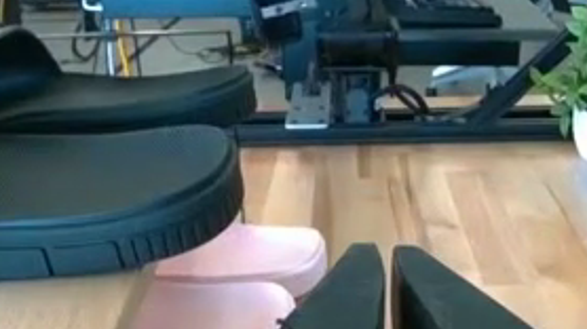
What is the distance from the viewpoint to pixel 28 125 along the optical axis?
0.36 metres

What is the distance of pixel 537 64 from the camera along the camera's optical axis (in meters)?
0.78

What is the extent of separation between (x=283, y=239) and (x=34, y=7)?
4.86 meters

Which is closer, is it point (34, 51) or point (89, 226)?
point (89, 226)

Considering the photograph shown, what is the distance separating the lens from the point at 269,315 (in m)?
0.42

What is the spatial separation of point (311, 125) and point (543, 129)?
10.88 inches

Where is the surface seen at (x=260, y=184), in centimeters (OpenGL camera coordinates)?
(-3.3, -2.0, -70.5)

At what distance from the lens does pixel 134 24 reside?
1.24m

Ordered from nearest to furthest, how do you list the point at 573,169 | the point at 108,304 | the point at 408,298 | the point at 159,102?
the point at 408,298 < the point at 108,304 < the point at 159,102 < the point at 573,169

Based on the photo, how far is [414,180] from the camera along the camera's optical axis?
705 mm

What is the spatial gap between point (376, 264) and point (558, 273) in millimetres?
487

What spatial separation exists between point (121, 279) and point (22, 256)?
1.45 inches

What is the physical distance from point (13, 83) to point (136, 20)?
853 mm

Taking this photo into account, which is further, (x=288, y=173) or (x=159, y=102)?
(x=288, y=173)

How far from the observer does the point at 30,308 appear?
24.1 cm

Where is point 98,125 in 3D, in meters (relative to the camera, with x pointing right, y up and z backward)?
(-0.101, 0.020, -0.359)

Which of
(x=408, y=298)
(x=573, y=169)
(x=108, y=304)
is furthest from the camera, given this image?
(x=573, y=169)

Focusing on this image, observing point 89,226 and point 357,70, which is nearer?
point 89,226

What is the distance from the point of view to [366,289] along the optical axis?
8.6 cm

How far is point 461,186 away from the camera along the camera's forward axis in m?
0.69

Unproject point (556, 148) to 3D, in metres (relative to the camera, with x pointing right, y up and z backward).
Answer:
(0.304, 0.018, -0.775)

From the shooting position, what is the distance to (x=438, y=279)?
8.9 cm
